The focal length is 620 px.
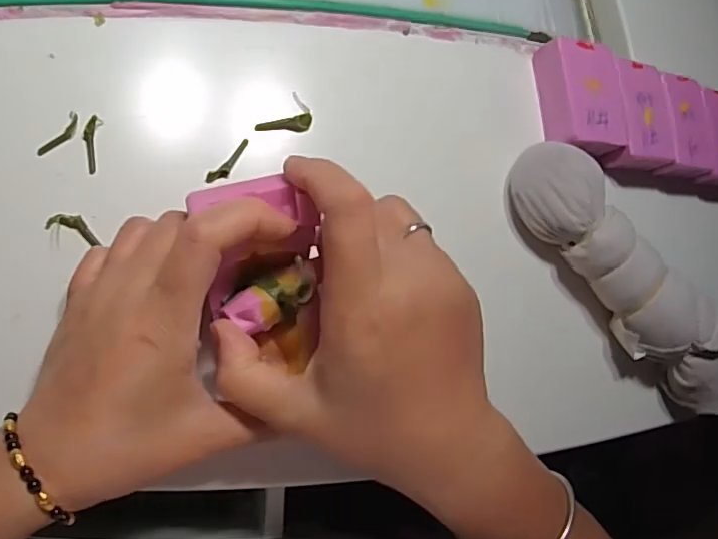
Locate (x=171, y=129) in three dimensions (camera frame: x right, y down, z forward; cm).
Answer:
(-23.7, -18.1, 74.9)

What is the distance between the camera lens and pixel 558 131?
1.196 feet

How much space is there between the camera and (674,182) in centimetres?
41.5

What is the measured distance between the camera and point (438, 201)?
109.9 centimetres

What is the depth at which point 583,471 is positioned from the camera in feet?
3.566

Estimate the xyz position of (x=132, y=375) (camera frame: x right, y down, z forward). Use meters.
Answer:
(-0.085, 0.041, 0.221)

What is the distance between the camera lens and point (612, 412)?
1048 mm

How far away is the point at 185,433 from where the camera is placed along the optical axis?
0.235m

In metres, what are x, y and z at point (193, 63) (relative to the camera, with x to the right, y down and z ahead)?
(-0.208, -0.269, 0.749)

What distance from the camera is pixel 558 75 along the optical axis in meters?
0.361

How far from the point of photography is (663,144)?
0.380m

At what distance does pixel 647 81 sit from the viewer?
383 millimetres
